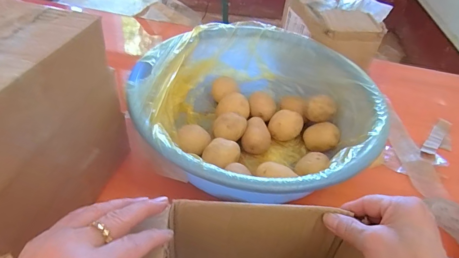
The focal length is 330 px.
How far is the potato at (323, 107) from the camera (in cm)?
50.3
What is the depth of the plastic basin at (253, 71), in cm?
47.5
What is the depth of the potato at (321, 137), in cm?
50.9
